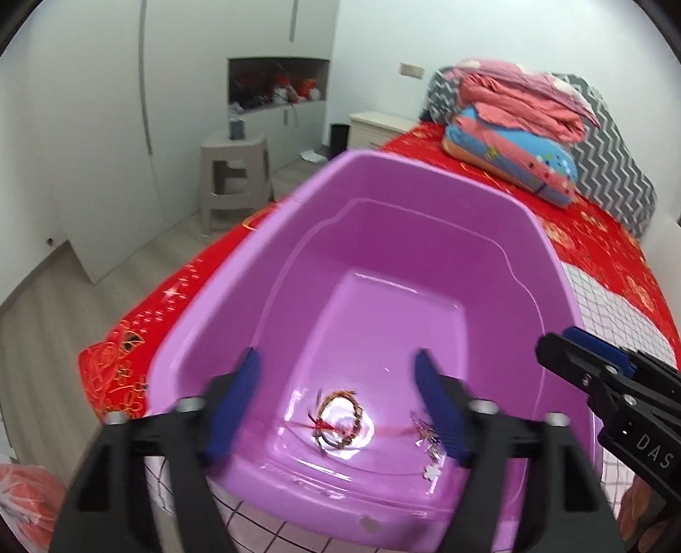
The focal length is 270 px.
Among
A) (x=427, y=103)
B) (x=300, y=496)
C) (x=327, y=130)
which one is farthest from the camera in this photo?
(x=327, y=130)

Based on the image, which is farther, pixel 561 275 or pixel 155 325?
pixel 155 325

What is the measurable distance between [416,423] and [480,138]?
1.028m

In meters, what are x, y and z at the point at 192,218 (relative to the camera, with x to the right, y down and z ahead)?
(-0.821, -0.328, 1.328)

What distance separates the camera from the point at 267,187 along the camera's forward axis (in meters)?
1.188

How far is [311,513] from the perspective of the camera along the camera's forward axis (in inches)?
2.60

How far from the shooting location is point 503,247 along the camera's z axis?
0.309 m

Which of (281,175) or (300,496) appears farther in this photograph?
(281,175)

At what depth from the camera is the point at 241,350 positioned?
0.160 m

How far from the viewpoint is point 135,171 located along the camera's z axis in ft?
2.971

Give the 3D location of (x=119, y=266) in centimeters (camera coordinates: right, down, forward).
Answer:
(-110.4, -5.9, 102.3)

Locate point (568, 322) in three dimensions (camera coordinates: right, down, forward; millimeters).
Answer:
(178, 35, 153)

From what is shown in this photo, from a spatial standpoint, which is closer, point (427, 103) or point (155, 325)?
point (155, 325)

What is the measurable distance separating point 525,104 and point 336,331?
1107 millimetres

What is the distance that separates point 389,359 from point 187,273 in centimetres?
32.6

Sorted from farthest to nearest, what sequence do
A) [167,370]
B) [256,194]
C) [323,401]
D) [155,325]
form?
1. [256,194]
2. [155,325]
3. [323,401]
4. [167,370]

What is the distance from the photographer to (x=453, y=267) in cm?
36.7

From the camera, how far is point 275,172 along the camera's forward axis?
1827mm

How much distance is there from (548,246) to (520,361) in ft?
0.393

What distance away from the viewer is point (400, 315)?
14.60 inches

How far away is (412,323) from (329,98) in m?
2.183

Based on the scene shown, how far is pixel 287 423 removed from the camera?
247 millimetres

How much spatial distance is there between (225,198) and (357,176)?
1.038 meters
